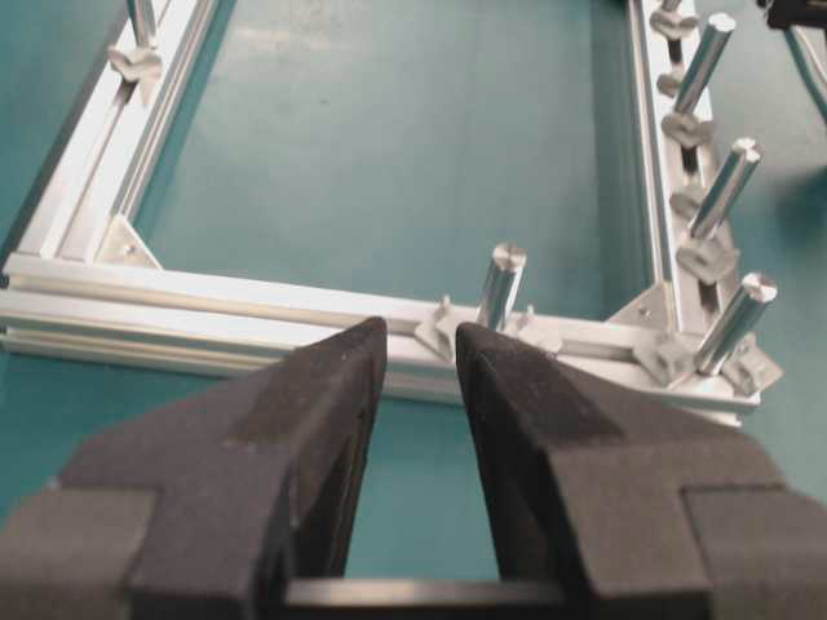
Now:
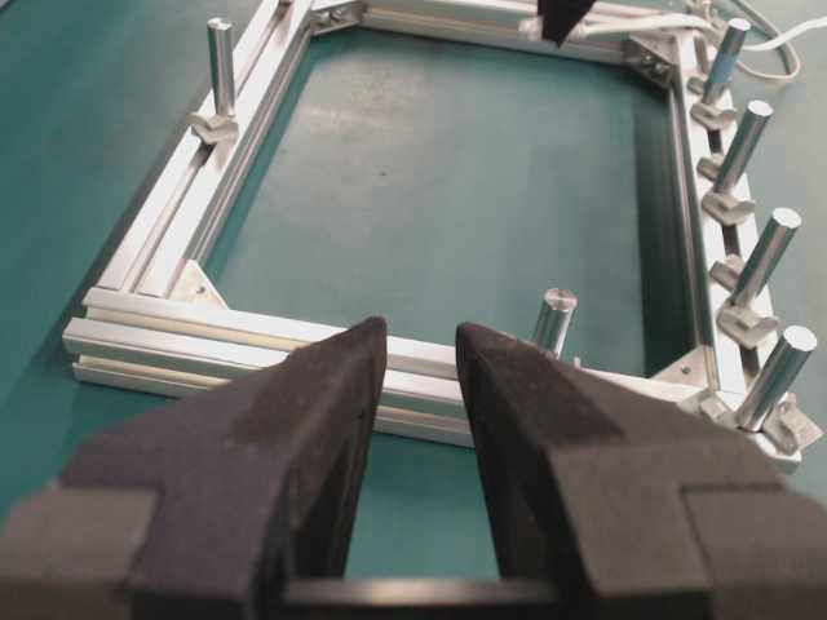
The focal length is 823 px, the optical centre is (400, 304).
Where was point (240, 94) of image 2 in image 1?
[162, 22]
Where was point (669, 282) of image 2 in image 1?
[628, 209]
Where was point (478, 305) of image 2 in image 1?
[429, 245]
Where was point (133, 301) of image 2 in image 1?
[60, 268]
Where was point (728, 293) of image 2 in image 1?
[687, 224]
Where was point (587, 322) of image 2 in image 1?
[543, 258]
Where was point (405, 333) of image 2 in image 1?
[353, 281]
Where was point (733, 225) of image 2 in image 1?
[693, 148]
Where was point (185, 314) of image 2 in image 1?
[116, 279]
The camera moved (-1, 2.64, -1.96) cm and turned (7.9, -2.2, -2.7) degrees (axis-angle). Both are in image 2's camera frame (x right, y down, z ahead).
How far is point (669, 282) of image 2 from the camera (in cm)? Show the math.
Match in image 1: (628, 209)
Lens distortion: small
Without the rotation = (628, 209) rotated by (-7.9, 2.2, 2.7) degrees = (663, 334)
Shift in y = 334 - 282 = 52 px
Pixels from centre = 334 - 304 = 30 px
Depth = (focal length * move down - pixels from centre * move ahead) / shift = (823 * 2.64 - 30 * (-1.96)) / 52 = (2172.72 - (-58.8)) / 52 = 2231.52 / 52 = 42.9 cm
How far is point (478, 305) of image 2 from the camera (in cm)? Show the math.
Match in image 1: (429, 245)
Lens distortion: small
Without the rotation = (429, 245) rotated by (-7.9, 2.2, 2.7) degrees = (461, 361)
Shift in y = 361 - 305 = 56 px
Pixels from centre = 361 - 304 = 57 px
Depth = (focal length * move down - pixels from centre * move ahead) / shift = (823 * 2.64 - 57 * (-1.96)) / 56 = (2172.72 - (-111.72)) / 56 = 2284.44 / 56 = 40.8 cm
